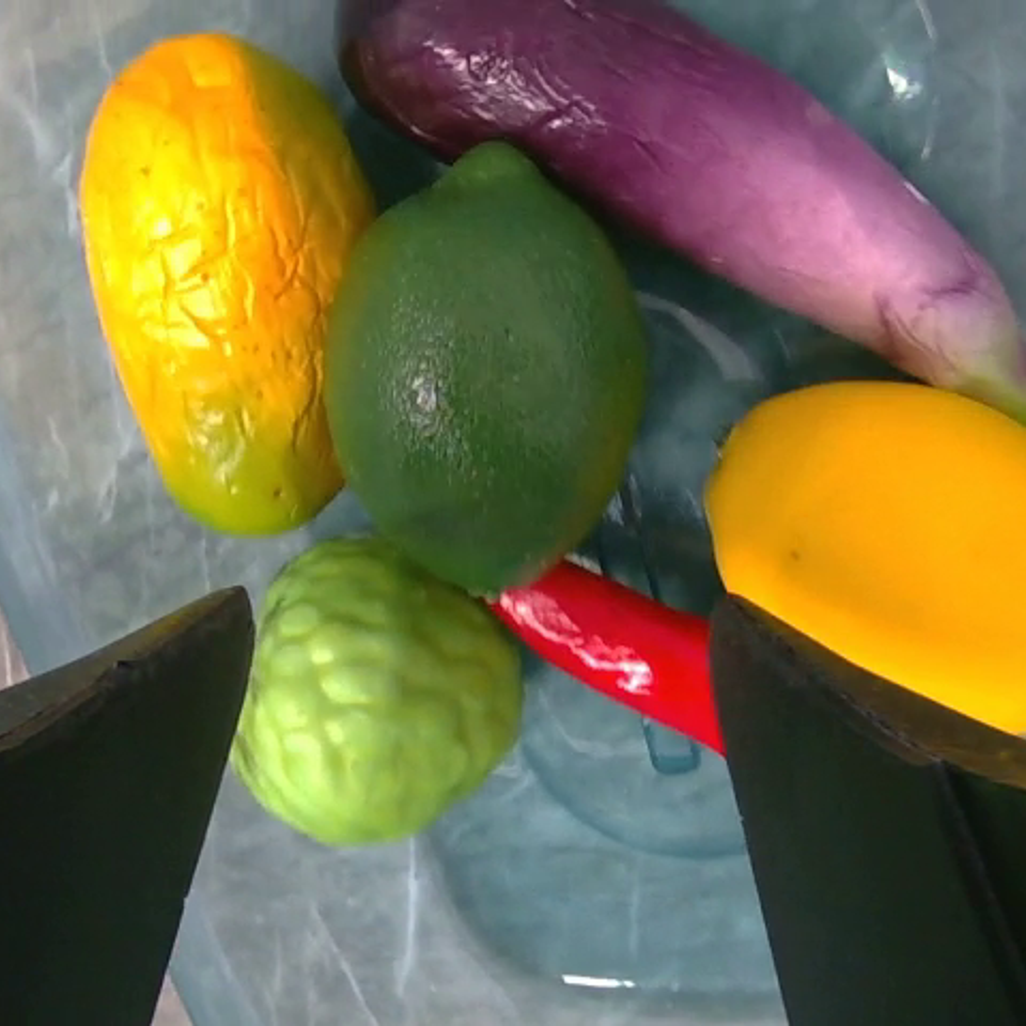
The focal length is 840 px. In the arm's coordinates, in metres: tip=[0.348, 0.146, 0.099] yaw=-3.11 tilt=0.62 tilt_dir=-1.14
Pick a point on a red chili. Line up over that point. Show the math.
Red chili: pixel (638, 650)
Spot straight below the gripper: (513, 561)
Error right in the picture ≈ 0.024 m
Error up in the picture ≈ -0.027 m
Picture right, in the arm's axes = (cos(yaw), sin(yaw)) = (cos(-3.11), sin(-3.11)) = (-1.000, -0.032)
Picture up, in the arm's axes = (-sin(yaw), cos(yaw)) = (0.032, -1.000)
Move = error right × picture right + error up × picture up = 0.024 × (-1.000, -0.032) + (-0.027) × (0.032, -1.000) = (-0.025, 0.026) m
Goal = tip + move = (0.348, 0.146) + (-0.025, 0.026) = (0.323, 0.172) m
Distance to move = √((-0.025)² + 0.026²) = 0.036 m
Already lined up (within 0.02 m)? 0.036 ≥ 0.02, so no
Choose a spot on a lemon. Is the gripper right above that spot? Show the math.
Lemon: pixel (894, 518)
Spot straight below the gripper: (513, 561)
Error right in the picture ≈ 0.070 m
Error up in the picture ≈ 0.014 m
Picture right, in the arm's axes = (cos(yaw), sin(yaw)) = (cos(-3.11), sin(-3.11)) = (-1.000, -0.032)
Picture up, in the arm's axes = (-sin(yaw), cos(yaw)) = (0.032, -1.000)
Move = error right × picture right + error up × picture up = 0.070 × (-1.000, -0.032) + 0.014 × (0.032, -1.000) = (-0.070, -0.016) m
Goal = tip + move = (0.348, 0.146) + (-0.070, -0.016) = (0.278, 0.130) m
Distance to move = √((-0.070)² + (-0.016)²) = 0.072 m
Lined up (within 0.02 m)? 0.072 ≥ 0.02, so no
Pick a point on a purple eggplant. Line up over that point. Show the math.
Purple eggplant: pixel (685, 137)
Spot straight below the gripper: (513, 561)
Error right in the picture ≈ 0.029 m
Error up in the picture ≈ 0.081 m
Picture right, in the arm's axes = (cos(yaw), sin(yaw)) = (cos(-3.11), sin(-3.11)) = (-1.000, -0.032)
Picture up, in the arm's axes = (-sin(yaw), cos(yaw)) = (0.032, -1.000)
Move = error right × picture right + error up × picture up = 0.029 × (-1.000, -0.032) + 0.081 × (0.032, -1.000) = (-0.026, -0.082) m
Goal = tip + move = (0.348, 0.146) + (-0.026, -0.082) = (0.322, 0.064) m
Distance to move = √((-0.026)² + (-0.082)²) = 0.086 m
Already lined up (within 0.02 m)? 0.086 ≥ 0.02, so no
